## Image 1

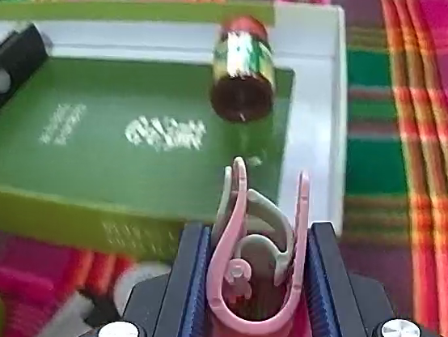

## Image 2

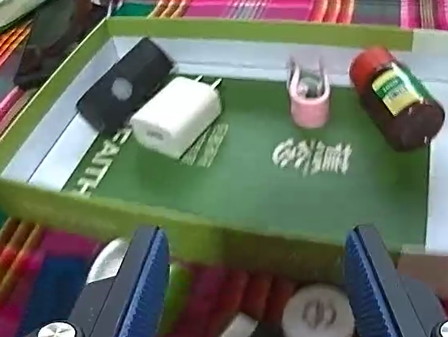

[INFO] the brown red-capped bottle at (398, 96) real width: 3.1 cm
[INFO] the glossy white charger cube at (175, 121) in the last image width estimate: 3.4 cm
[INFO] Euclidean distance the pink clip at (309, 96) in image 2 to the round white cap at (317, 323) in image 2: 13.1 cm
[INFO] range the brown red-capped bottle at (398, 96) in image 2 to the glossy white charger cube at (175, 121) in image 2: 11.1 cm
